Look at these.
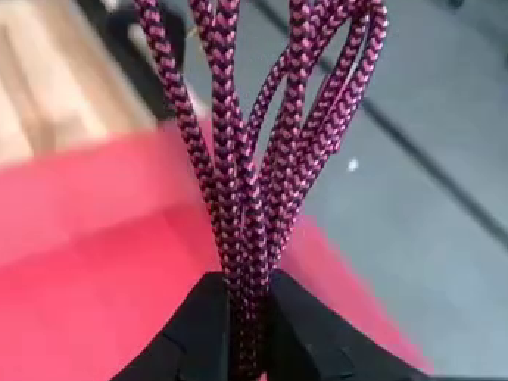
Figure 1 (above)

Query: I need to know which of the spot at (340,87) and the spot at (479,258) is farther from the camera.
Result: The spot at (479,258).
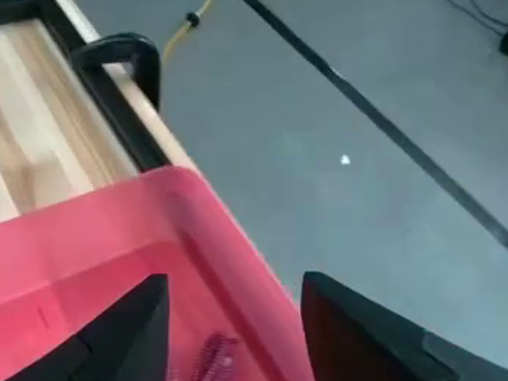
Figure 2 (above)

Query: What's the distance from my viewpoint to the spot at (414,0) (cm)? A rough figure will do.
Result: 270 centimetres.
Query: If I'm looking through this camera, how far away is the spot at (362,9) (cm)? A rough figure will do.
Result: 252 centimetres.
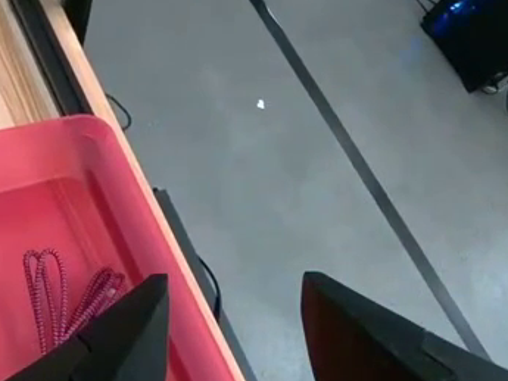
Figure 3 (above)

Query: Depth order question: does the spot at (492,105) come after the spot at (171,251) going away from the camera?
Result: Yes.
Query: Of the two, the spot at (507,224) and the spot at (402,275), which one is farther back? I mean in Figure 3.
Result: The spot at (507,224).
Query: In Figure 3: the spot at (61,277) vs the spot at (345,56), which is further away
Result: The spot at (345,56).
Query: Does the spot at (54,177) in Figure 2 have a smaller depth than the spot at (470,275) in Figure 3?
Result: Yes.
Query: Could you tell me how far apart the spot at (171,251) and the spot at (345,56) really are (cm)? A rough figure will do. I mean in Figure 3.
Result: 201 centimetres.
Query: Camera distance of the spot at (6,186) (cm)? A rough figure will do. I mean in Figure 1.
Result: 23 centimetres.
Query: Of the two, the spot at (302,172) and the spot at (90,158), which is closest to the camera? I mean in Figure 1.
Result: The spot at (302,172).
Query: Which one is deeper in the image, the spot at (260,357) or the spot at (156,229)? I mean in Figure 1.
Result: The spot at (156,229).
